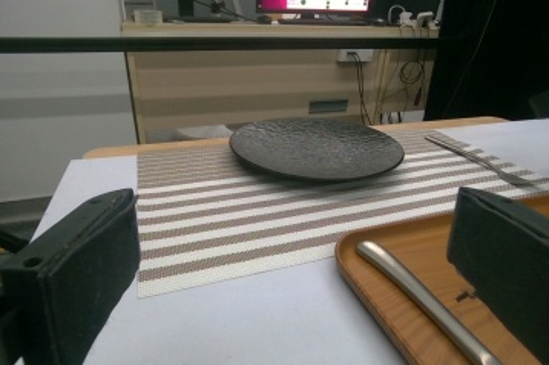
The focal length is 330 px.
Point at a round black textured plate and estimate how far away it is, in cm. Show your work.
Location: (322, 149)
Edges: (232, 149), (402, 149)
Span in pixels = 402 − 232 = 170 px
Real span ≈ 19.9 cm
Depth = focal length × real span ÷ span in pixels = 330 × 19.9 ÷ 170 = 38.6 cm
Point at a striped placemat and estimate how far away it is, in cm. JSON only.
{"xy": [236, 223], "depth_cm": 28.5}
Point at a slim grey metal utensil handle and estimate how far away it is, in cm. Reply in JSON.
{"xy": [371, 252], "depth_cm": 24.1}
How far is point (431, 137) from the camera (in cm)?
49.9
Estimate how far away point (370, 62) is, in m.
1.595
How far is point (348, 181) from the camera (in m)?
0.358
